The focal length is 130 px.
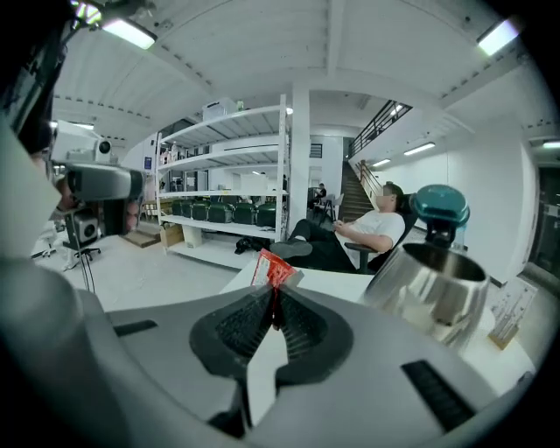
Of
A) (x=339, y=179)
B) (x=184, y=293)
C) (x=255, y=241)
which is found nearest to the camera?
(x=184, y=293)

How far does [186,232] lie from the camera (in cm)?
174.5

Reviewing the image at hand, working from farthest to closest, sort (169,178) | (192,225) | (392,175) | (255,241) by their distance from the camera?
(169,178)
(392,175)
(255,241)
(192,225)

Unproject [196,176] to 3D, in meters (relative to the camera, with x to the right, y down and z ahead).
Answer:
(-4.554, -2.425, 6.295)

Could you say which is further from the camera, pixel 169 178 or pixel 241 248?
pixel 169 178

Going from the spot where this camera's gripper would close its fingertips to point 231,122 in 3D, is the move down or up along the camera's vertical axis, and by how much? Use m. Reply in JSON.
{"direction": "up", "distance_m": 1.225}

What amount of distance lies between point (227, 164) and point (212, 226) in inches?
39.81

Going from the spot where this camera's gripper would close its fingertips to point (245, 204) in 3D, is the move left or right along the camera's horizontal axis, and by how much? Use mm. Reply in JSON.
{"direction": "left", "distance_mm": 418}

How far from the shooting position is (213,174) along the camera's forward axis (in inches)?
286.39

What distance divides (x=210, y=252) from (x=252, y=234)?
86.7 cm

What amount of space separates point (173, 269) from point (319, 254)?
196.4 cm

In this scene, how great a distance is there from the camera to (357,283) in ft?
1.133

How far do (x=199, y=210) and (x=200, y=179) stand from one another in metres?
6.420

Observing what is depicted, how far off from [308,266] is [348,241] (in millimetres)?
376

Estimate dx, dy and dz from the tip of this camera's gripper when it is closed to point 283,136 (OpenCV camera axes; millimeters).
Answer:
(46, -851, 1009)

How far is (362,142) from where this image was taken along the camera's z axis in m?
4.819

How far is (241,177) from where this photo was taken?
168.2 cm

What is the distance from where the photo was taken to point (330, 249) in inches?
39.15

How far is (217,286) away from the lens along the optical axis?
1.344 meters

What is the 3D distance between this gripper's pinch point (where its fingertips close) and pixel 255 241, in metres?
1.827

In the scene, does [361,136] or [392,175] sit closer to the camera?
[392,175]

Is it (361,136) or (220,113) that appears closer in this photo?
(220,113)

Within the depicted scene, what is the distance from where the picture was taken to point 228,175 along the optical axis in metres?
8.322

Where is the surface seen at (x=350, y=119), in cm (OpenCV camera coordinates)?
(349.7, -501.9, 510.0)

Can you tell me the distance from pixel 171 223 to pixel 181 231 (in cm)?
23.4

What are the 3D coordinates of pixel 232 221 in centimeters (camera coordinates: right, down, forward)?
(-62.6, 1.5, 167.5)

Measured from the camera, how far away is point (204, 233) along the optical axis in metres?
2.210
